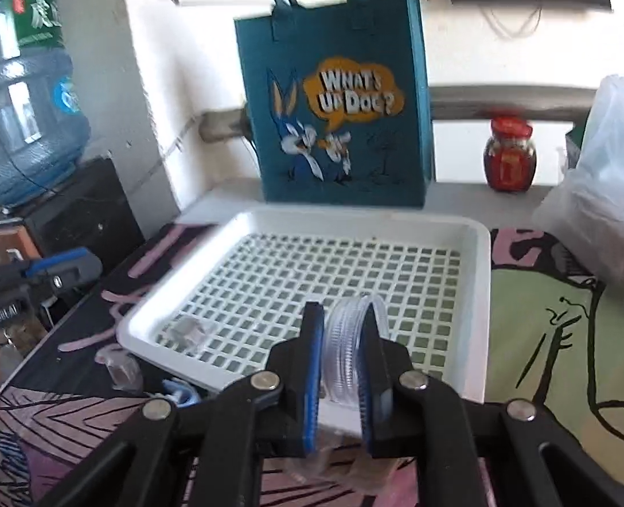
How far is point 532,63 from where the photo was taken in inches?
43.69

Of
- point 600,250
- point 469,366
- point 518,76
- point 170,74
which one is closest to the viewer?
point 469,366

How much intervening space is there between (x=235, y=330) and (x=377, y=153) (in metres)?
0.299

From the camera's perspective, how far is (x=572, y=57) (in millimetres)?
1010

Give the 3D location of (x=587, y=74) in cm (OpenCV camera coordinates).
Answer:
(118.2, -74.5, 101.9)

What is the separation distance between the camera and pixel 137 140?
552mm

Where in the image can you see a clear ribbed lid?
(346,343)

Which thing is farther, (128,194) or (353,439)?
(128,194)

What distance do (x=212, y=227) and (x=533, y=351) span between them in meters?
0.433

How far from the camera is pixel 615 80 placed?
0.192 m

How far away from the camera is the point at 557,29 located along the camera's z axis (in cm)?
97.4

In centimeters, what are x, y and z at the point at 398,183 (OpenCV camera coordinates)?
(11.8, -9.6, 46.5)

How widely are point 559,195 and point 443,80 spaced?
1.240m

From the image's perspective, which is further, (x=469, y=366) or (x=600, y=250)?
(x=600, y=250)

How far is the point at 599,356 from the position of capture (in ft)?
0.673

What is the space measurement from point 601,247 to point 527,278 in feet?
0.276

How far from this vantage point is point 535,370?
22.0cm

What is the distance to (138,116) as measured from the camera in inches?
20.54

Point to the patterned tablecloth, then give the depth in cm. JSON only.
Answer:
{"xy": [561, 332], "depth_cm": 23.6}
